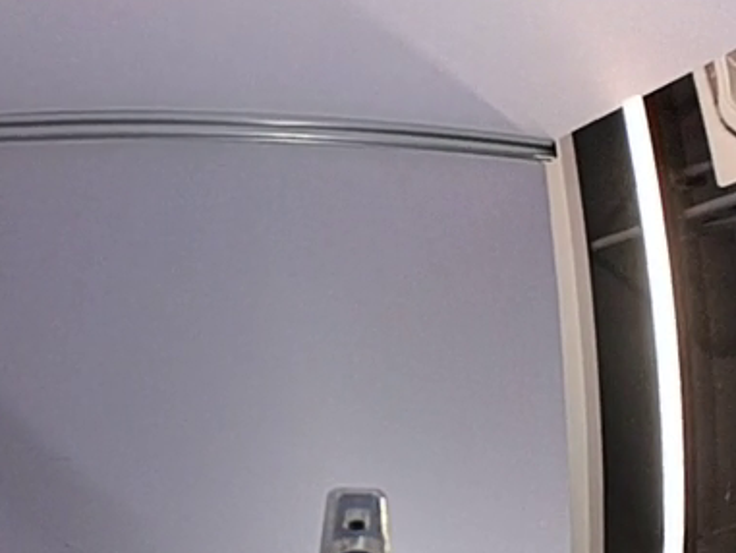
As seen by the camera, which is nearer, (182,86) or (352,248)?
(182,86)

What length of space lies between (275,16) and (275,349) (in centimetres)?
41.9

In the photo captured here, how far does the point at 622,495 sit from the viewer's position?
2655 millimetres

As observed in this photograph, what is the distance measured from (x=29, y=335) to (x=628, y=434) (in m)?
2.60

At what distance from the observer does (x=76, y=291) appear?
769mm

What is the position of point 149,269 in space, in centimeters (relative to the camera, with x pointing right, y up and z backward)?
(-27.7, 1.1, -80.7)

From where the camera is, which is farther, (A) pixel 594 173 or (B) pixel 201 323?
(A) pixel 594 173

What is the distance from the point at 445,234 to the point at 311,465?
14.93 inches

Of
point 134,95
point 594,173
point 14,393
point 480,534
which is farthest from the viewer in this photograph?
point 594,173

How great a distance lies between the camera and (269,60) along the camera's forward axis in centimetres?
71.6

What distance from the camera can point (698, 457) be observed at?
264.0 cm

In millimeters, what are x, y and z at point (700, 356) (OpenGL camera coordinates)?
(1531, -343, -2758)

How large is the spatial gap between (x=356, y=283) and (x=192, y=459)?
32.0cm

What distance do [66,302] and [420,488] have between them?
533mm

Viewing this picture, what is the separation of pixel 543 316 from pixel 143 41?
691 millimetres

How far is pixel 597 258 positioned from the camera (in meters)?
2.81

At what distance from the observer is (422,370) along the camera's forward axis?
0.91 metres

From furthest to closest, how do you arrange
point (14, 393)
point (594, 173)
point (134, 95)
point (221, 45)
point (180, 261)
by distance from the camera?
point (594, 173) > point (180, 261) > point (134, 95) > point (14, 393) > point (221, 45)

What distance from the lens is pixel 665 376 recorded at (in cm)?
210.9

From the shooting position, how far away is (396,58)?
2.420 feet

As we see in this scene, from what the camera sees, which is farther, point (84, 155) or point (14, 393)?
point (84, 155)

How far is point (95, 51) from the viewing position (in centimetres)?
64.2

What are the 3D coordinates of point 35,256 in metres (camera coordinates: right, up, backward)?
(-0.417, 0.031, -0.758)
